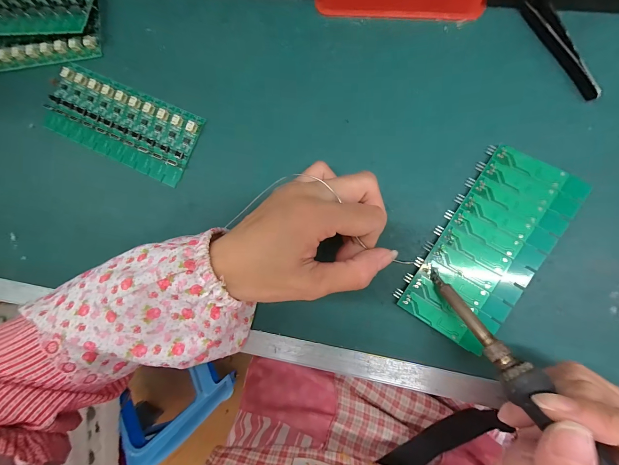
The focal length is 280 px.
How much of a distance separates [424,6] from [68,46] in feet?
0.982

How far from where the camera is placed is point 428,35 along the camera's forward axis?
0.711ft

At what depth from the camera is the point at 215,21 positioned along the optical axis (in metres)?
0.236

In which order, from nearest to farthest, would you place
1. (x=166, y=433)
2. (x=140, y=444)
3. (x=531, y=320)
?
(x=531, y=320)
(x=140, y=444)
(x=166, y=433)

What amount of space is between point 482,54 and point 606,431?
0.778ft

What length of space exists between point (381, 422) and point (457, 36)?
37.3 cm

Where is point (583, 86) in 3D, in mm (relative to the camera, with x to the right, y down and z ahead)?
(194, -103, 197)

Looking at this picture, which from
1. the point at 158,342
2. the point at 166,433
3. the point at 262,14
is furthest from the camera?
the point at 166,433

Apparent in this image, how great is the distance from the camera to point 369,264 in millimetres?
168

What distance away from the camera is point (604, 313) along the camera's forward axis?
19.8cm

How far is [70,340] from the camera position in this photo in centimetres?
16.9

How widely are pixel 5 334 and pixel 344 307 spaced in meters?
0.227

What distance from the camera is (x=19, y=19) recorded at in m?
0.240

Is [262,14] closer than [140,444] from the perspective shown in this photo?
Yes

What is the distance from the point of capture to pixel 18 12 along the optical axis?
0.241m

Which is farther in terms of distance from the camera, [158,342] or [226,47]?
[226,47]

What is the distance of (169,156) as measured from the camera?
0.753ft

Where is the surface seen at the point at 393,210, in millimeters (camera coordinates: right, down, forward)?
(65, -17, 216)

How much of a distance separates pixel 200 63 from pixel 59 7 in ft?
0.419

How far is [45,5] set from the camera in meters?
0.235

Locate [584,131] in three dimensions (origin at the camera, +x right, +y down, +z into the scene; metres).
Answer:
(0.198, -0.073, 0.202)

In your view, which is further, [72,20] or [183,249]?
[72,20]

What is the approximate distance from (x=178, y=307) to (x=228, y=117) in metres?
0.155
